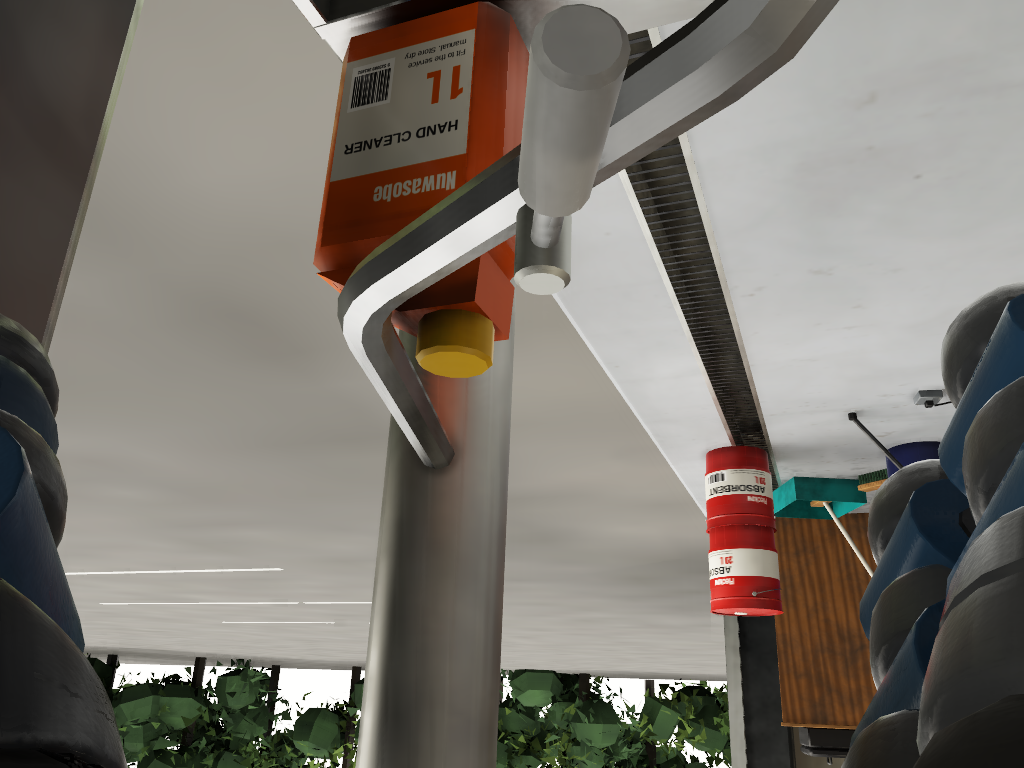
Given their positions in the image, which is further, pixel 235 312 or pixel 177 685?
pixel 177 685

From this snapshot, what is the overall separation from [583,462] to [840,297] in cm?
189.3

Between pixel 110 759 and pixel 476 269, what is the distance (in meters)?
0.292

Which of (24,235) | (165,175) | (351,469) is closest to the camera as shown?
(24,235)

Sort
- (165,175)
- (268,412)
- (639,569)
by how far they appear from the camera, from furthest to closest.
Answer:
(639,569), (268,412), (165,175)

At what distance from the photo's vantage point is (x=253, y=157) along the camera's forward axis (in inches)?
72.34

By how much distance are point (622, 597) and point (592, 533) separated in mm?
3473

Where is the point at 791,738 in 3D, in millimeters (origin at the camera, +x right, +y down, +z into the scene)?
(1913, 2427, 5557)

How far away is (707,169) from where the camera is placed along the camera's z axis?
5.942 feet

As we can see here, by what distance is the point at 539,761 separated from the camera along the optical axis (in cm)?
3068.5

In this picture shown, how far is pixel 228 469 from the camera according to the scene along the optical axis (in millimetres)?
4416

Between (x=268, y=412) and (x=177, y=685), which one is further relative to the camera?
(x=177, y=685)

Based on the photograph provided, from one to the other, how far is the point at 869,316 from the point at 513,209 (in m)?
2.451

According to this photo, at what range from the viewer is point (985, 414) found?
0.289ft

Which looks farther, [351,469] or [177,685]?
[177,685]

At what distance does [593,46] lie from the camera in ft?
0.471

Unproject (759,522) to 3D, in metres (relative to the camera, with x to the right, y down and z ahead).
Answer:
(1.076, 0.602, 3.529)

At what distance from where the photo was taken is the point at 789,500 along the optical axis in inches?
162.92

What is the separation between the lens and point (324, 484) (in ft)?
15.235

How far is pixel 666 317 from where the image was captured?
2.500 m

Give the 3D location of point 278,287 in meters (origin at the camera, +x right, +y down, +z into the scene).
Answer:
(-0.696, -0.288, 2.419)

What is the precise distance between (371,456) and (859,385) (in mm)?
2291

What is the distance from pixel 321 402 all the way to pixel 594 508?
215.2cm
